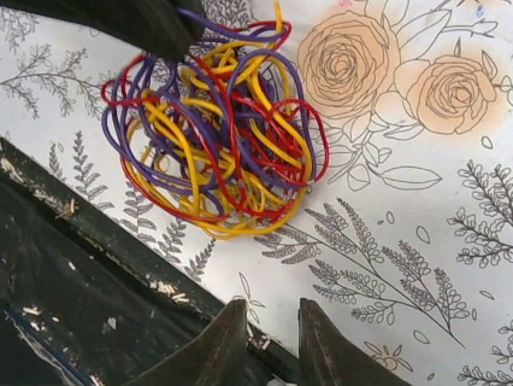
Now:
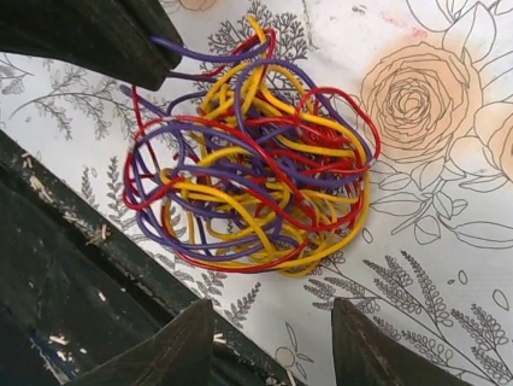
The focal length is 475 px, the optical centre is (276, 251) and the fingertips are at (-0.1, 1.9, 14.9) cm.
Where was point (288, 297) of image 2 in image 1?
[240, 248]
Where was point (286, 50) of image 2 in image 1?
[230, 23]
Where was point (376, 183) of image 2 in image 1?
[314, 139]
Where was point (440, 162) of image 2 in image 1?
[366, 116]
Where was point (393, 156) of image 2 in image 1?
[327, 113]
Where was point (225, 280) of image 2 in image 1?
[184, 238]
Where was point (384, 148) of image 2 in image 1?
[319, 107]
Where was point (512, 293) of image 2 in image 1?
[432, 228]
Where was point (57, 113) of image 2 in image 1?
[24, 94]
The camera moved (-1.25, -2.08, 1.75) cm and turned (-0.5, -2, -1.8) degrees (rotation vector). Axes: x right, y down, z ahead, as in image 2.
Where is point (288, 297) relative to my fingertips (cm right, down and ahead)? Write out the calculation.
Match in image 1: (240, 248)
Lens distortion: small
With the camera's turn undone = (240, 248) rotated by (0.5, 2, 1.8) degrees = (257, 243)
Shift in y = 243 − 297 = -54 px
Pixels from centre = 243 − 251 = -8 px
Depth = (focal length × move down − pixels from centre × move ahead) / shift = (475 × (-2.08) − (-8) × 1.75) / (-54) = (-988 − (-14)) / (-54) = -974 / (-54) = 18.0 cm
Right of the camera = (x − centre x) × depth / focal length = (288 − 276) × 18.0 / 475 = 0.5 cm
Down from the camera = (y − centre y) × depth / focal length = (297 − 251) × 18.0 / 475 = 1.7 cm
From the fingertips = (right, down, depth) − fingertips = (0.5, 1.7, 18.0) − (-0.1, 1.9, 14.9) = (0.6, -0.2, 3.1) cm
Is that point where the fingertips would close? no
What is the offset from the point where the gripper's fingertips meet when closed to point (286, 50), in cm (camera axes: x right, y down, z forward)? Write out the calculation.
Match in image 1: (230, 23)
Lens distortion: small
With the camera's turn undone = (230, 23) rotated by (0.5, 2, 1.8) degrees = (254, 17)
Shift in y = 17 − 50 = -33 px
Pixels from centre = 17 − 251 = -234 px
Depth = (focal length × move down − pixels from centre × move ahead) / shift = (475 × (-2.08) − (-234) × 1.75) / (-33) = (-988 − (-409.5)) / (-33) = -578.5 / (-33) = 17.5 cm
Right of the camera = (x − centre x) × depth / focal length = (286 − 276) × 17.5 / 475 = 0.4 cm
Down from the camera = (y − centre y) × depth / focal length = (50 − 251) × 17.5 / 475 = -7.4 cm
From the fingertips = (right, down, depth) − fingertips = (0.4, -7.4, 17.5) − (-0.1, 1.9, 14.9) = (0.5, -9.3, 2.6) cm
Is that point where the fingertips would close? no
